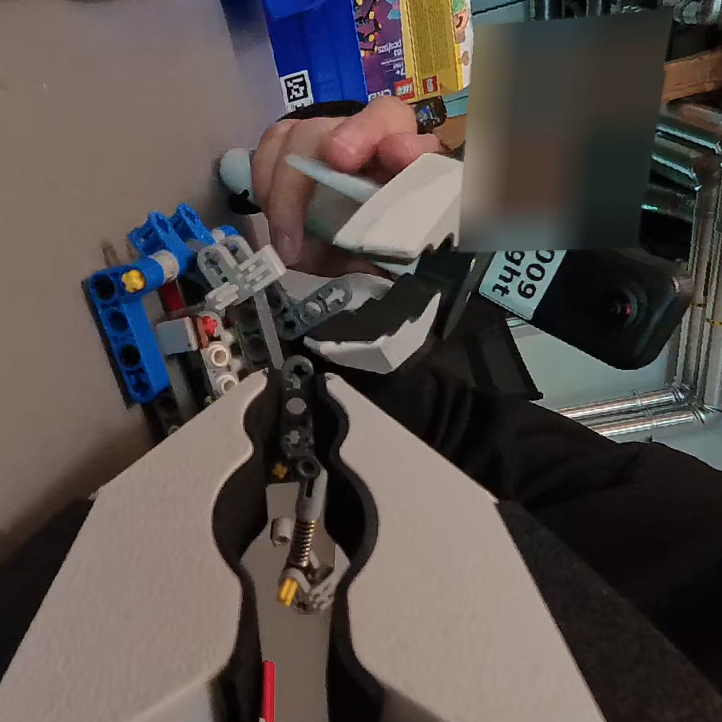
**Question:** i need the depth for pixel <180, 589>
A) 1 cm
B) 8 cm
C) 3 cm
D) 4 cm
**Answer:** B)

**Question:** How far from the camera would you say pixel <528, 490> is?
A) 81 cm
B) 23 cm
C) 43 cm
D) 12 cm
**Answer:** C)

**Question:** Estimate how far the dark grey holed beam at <296, 412> lies from pixel <19, 631> in the physical scene.
A) 8 cm
B) 16 cm
**Answer:** A)

**Question:** Compute the depth of the dark grey holed beam at <296, 412> in camera coordinates.
A) 14 cm
B) 24 cm
C) 8 cm
D) 4 cm
**Answer:** A)

**Question:** If you stretched a string from pixel <608, 693> straight to pixel <716, 604>, how long would it be?
A) 64 cm
B) 257 cm
C) 32 cm
D) 128 cm
**Answer:** C)

**Question:** Quick one: depth of pixel <204, 77>?
A) 13 cm
B) 31 cm
C) 20 cm
**Answer:** B)

